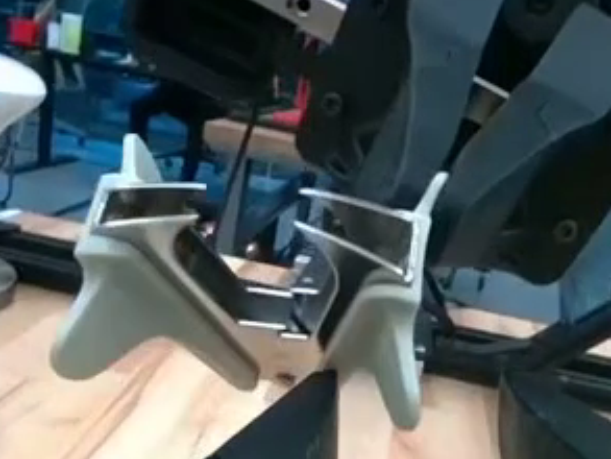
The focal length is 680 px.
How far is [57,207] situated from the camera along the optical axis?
11.387 feet

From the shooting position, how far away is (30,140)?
418.4 centimetres

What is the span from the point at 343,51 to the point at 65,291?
45.6 centimetres

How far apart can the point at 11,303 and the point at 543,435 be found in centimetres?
50.4

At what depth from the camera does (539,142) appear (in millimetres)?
114

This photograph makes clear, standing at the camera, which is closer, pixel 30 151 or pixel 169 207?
pixel 169 207

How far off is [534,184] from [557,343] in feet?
1.285

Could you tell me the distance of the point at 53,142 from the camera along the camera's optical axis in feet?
14.039

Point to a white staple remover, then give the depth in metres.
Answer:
(249, 297), 0.104 metres

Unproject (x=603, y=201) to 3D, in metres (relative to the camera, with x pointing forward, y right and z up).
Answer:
(0.147, 0.067, 0.006)

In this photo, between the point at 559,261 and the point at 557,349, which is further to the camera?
the point at 557,349

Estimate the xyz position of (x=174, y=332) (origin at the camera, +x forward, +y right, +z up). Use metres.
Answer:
(0.102, -0.020, -0.016)

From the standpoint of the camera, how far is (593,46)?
5.33 inches

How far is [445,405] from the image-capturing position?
46.6cm

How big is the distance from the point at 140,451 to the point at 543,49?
0.979 feet

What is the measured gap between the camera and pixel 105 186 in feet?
0.299

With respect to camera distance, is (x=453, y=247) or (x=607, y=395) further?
(x=607, y=395)

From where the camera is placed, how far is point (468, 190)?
100mm
